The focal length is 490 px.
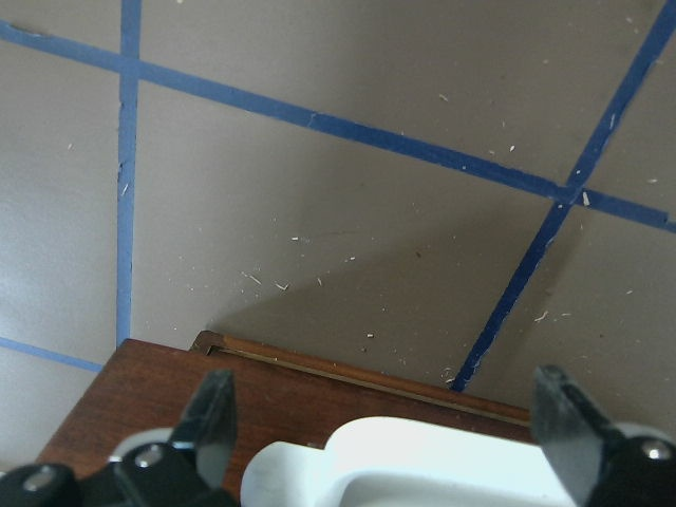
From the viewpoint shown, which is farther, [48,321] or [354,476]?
[48,321]

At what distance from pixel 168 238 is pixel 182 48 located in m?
0.115

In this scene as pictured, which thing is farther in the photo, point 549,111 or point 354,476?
point 549,111

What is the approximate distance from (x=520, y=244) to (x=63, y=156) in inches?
10.53

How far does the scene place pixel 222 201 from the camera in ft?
0.946

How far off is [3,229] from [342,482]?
0.275 m

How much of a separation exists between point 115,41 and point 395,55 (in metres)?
0.141

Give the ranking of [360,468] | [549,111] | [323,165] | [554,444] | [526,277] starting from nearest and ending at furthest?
[554,444], [360,468], [549,111], [323,165], [526,277]

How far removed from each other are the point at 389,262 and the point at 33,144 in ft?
0.715

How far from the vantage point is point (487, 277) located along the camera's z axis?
29.3 centimetres

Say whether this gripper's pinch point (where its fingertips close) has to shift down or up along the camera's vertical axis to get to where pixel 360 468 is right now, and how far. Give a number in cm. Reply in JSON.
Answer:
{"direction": "down", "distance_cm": 4.5}

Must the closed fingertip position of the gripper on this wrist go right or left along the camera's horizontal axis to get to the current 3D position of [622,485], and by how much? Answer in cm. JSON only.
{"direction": "right", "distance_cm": 3.3}

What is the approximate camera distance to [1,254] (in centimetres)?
33.0

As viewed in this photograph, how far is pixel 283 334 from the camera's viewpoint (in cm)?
33.7

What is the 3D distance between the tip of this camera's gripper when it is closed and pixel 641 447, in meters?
0.079

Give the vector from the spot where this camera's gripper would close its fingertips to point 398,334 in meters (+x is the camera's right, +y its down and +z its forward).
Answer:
(0.023, 0.015, 0.165)

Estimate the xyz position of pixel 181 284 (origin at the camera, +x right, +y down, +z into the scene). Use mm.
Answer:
(-109, 21, 325)

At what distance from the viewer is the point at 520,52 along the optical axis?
22.9 centimetres

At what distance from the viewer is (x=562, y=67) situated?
23.0 centimetres

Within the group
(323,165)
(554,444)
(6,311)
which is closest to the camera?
(554,444)

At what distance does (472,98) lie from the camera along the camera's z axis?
24.2 centimetres

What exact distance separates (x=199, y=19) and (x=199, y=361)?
0.199m

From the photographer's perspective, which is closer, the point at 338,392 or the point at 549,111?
the point at 549,111

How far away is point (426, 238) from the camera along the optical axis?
28.5 centimetres

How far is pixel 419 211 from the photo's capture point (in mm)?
277

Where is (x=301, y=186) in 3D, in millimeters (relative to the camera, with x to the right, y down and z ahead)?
(-25, -37, 277)

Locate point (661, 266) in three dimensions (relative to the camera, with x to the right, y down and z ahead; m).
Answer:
(0.177, 0.008, 0.276)
